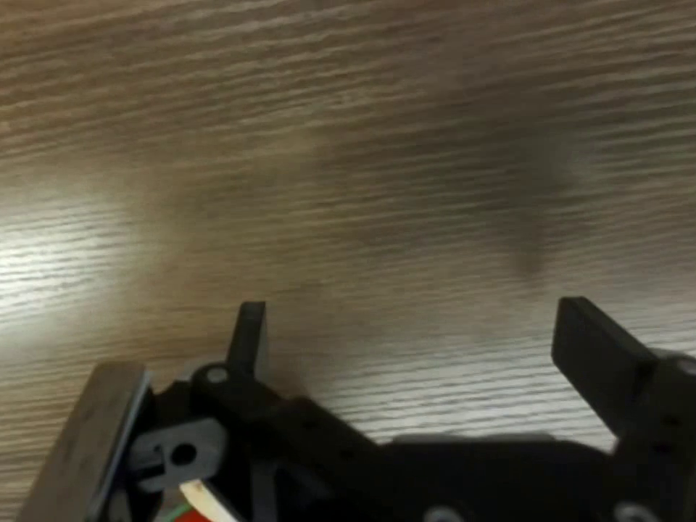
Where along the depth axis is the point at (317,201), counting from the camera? 17.1 cm or so.
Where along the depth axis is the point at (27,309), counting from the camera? 19.9 cm or so.
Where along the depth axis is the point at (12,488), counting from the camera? 24.1 cm or so.
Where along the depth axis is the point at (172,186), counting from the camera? 17.3 cm or so.
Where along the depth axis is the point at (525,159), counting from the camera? 16.1 cm or so.
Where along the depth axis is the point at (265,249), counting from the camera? 17.9 cm or so.
